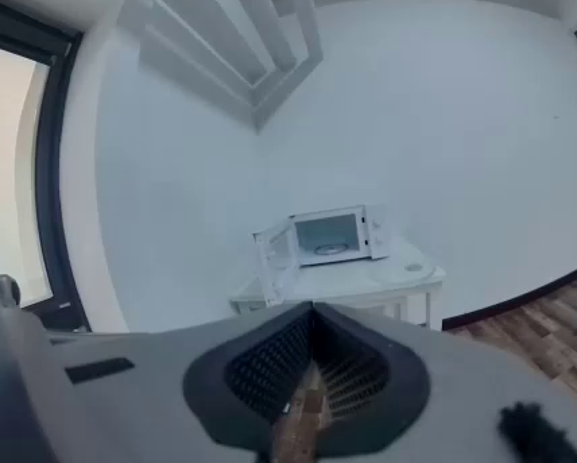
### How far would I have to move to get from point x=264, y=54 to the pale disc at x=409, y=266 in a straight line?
1543 mm

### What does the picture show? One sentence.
A white microwave with its door open sits on a white table in the corner of a room, seen past a dark gripper.

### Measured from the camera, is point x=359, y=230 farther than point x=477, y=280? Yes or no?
no

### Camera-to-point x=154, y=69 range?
511 mm

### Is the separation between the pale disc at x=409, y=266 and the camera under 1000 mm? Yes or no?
yes

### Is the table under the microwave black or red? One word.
White

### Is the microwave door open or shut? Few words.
It is open

